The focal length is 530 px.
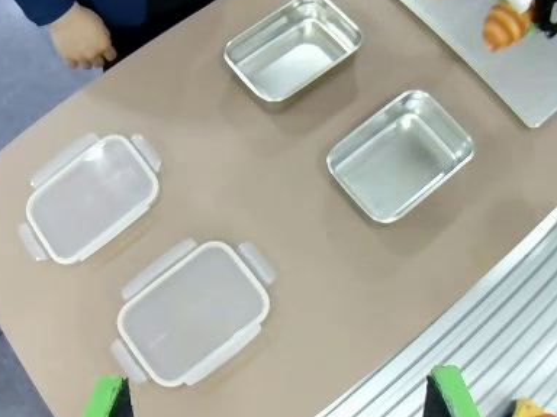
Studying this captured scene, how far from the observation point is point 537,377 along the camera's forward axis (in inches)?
30.27

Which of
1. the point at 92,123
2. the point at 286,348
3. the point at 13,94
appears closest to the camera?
the point at 286,348

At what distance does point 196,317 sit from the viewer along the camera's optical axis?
0.677m

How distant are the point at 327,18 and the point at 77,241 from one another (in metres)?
0.500

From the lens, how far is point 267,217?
715mm

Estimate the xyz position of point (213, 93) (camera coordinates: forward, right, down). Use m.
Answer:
(0.774, -0.096, -0.174)

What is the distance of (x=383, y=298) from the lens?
67.9cm

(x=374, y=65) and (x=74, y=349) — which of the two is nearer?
(x=74, y=349)

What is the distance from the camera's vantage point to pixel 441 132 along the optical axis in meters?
0.721

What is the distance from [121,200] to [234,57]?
26.8 centimetres

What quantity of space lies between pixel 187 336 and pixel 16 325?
0.839 feet

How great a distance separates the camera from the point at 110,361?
661mm

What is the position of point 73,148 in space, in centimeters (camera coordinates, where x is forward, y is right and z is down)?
(73.9, -30.4, -9.2)

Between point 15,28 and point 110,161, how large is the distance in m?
1.570

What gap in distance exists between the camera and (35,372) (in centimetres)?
65.7

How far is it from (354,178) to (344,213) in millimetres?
51

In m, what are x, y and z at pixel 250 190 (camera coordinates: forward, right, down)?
(0.728, -0.039, -0.025)

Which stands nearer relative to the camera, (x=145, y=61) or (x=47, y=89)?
(x=145, y=61)

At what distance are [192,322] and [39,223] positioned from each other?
10.60 inches

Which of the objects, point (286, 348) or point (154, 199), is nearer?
point (286, 348)

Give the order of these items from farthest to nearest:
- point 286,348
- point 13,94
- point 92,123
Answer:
1. point 13,94
2. point 92,123
3. point 286,348

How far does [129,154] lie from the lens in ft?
2.425

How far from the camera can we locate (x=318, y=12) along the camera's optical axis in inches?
30.70
